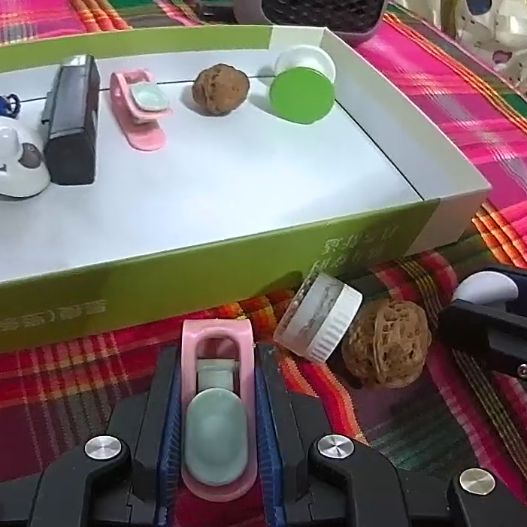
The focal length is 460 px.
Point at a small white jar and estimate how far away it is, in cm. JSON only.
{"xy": [322, 316], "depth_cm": 13.0}
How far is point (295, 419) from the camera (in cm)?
8.5
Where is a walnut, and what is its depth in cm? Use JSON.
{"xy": [387, 342], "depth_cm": 12.8}
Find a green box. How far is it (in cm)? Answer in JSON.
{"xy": [96, 301], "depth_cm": 12.6}
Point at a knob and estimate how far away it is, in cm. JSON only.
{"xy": [487, 286], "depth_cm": 14.2}
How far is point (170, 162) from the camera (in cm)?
20.1
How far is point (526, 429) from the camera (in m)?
0.136
